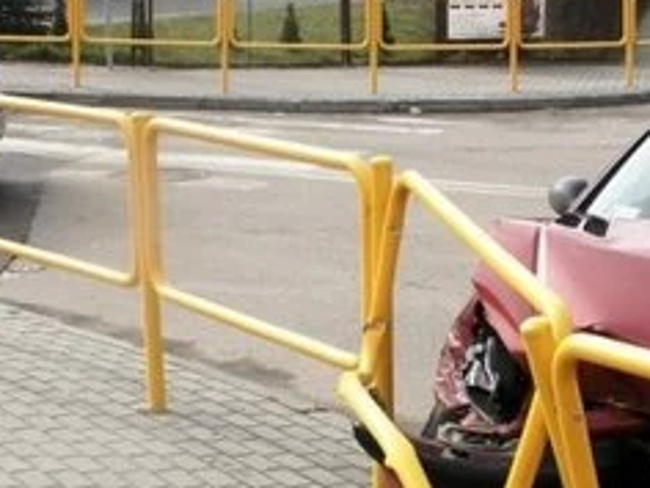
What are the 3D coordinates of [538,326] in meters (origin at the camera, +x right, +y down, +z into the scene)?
(0.46, 0.18, 3.25)

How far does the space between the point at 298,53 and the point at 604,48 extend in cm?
483

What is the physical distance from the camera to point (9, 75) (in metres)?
20.6

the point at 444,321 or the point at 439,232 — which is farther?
the point at 439,232

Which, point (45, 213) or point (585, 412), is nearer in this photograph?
point (585, 412)

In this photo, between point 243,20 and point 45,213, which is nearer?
point 45,213

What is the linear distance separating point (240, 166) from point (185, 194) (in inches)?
48.5

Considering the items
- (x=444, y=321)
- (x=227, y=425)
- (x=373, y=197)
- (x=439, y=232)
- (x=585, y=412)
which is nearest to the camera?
(x=585, y=412)

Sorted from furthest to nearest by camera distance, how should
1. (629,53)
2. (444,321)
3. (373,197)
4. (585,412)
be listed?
1. (629,53)
2. (444,321)
3. (373,197)
4. (585,412)

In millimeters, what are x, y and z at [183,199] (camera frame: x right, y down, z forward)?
(-1000, -327, 11194)

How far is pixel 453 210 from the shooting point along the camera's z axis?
4295 millimetres

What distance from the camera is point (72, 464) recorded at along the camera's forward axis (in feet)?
17.5

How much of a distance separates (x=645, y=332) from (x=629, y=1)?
596 inches

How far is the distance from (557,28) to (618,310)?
57.2ft

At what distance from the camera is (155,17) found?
2654cm

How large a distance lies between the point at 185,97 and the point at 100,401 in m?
12.0

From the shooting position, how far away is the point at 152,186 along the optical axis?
591cm

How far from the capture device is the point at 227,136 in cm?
510

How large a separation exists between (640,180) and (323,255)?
416cm

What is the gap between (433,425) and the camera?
4.43 m

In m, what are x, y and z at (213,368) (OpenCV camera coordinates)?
(-0.47, 0.54, 6.84)

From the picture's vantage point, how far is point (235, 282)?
8595mm

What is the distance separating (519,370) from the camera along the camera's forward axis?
426cm
